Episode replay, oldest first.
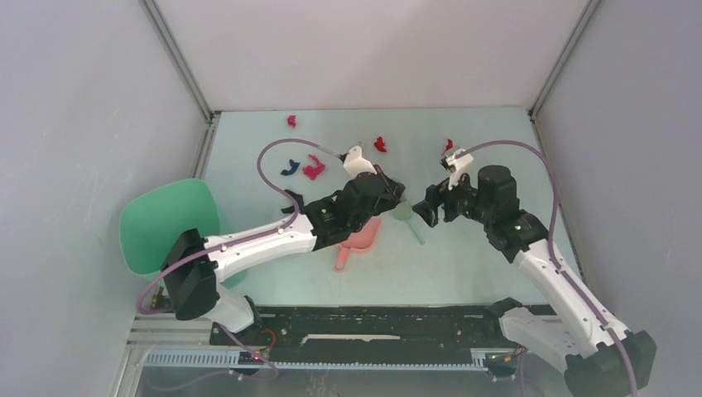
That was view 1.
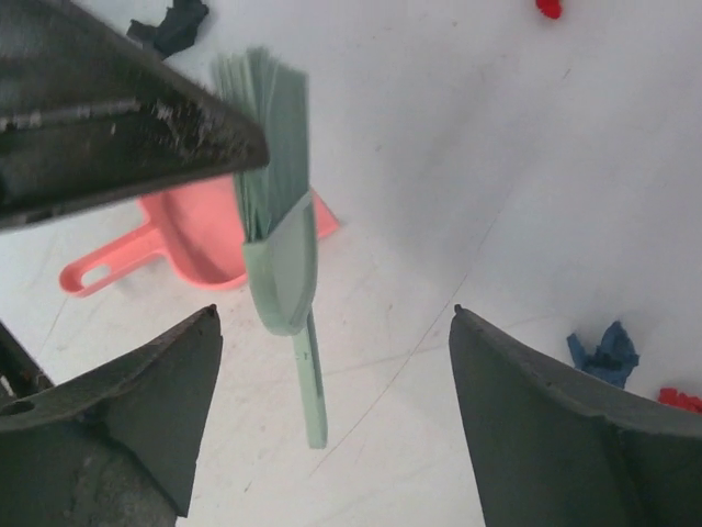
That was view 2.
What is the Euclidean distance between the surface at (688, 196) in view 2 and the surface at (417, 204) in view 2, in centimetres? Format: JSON {"answer_cm": 19.7}
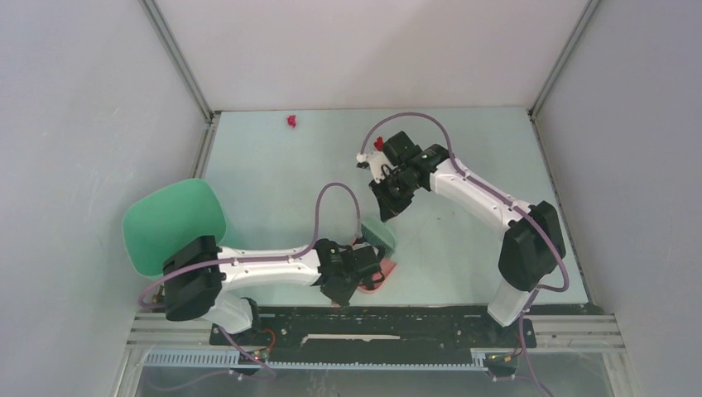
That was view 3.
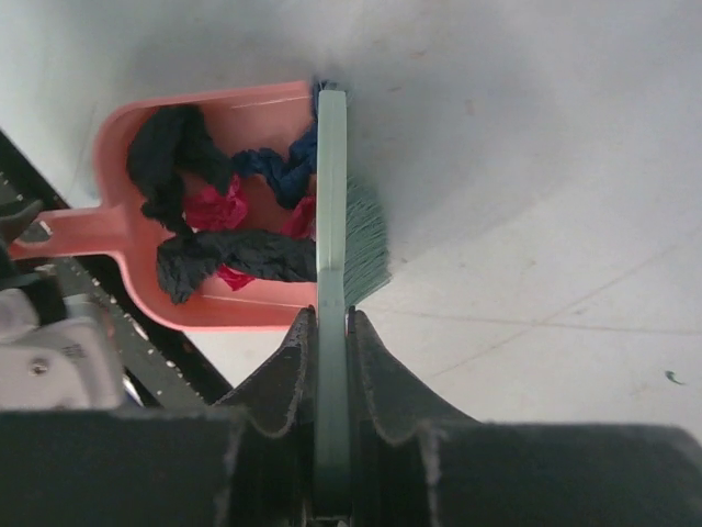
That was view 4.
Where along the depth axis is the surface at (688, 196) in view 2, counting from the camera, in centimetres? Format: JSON {"answer_cm": 35.0}
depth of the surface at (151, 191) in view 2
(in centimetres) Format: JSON {"answer_cm": 13.2}
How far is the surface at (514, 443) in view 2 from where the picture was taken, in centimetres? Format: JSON {"answer_cm": 9.5}
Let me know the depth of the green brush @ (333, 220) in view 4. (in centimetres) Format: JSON {"answer_cm": 11.7}
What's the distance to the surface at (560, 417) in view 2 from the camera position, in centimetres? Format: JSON {"answer_cm": 7.7}
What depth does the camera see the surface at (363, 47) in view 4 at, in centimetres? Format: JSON {"answer_cm": 23.2}
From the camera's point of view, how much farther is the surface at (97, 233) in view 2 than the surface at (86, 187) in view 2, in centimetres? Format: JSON {"answer_cm": 28.5}
